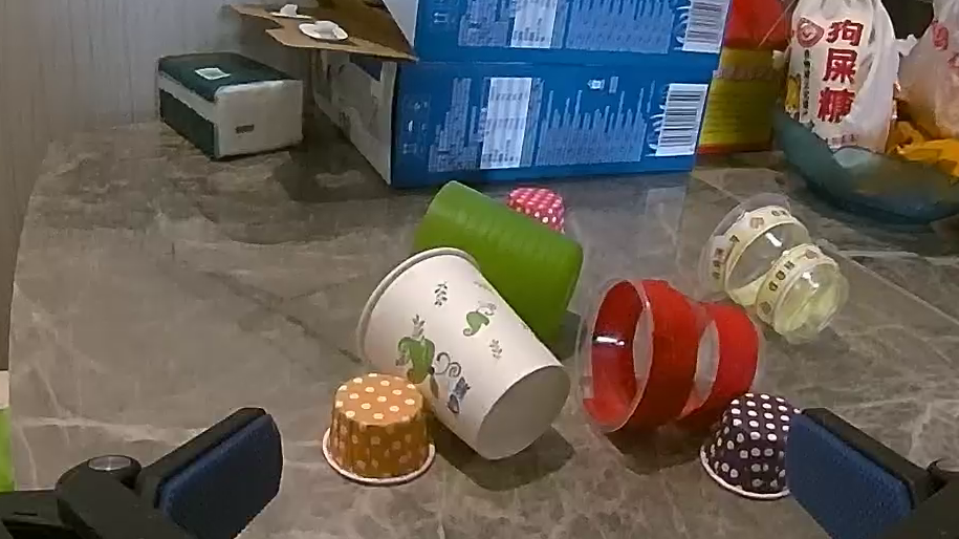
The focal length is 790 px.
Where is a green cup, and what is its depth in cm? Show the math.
Pixel: (504, 254)
Endpoints: (432, 201), (571, 299)
Size in pixels = √((571 - 432)² + (299 - 201)²) = 170 px
Real size ≈ 8.9 cm
Distance = focal length × real size / size in pixels = 790 × 8.9 / 170 = 41.4 cm
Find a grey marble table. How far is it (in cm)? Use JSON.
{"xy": [164, 290], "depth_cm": 42.5}
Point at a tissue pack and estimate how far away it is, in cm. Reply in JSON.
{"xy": [226, 102], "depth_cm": 60.3}
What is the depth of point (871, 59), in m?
0.632
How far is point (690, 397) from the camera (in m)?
0.345
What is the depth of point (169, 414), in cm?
32.9
